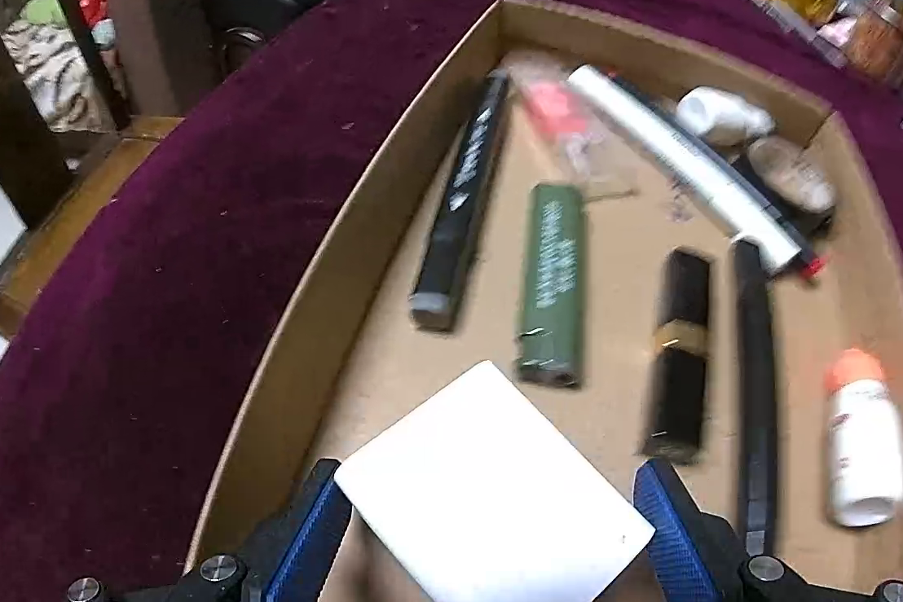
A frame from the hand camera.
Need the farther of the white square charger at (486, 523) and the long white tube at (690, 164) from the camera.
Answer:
The long white tube
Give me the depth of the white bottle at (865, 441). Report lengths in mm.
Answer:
~128 millimetres
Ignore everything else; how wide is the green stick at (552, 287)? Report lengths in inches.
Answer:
~0.8 inches
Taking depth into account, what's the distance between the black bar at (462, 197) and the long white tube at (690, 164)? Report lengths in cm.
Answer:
~10.7 centimetres
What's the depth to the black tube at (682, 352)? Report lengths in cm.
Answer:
~14.6 centimetres
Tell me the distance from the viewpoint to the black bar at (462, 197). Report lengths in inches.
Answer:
~6.8 inches
